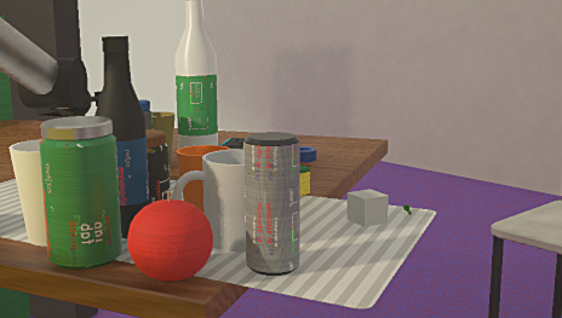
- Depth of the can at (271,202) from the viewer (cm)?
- About 60.1 cm.
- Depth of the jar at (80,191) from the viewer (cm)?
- About 60.3 cm.
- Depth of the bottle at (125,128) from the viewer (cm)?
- About 69.3 cm.
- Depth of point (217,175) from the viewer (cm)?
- About 67.2 cm.
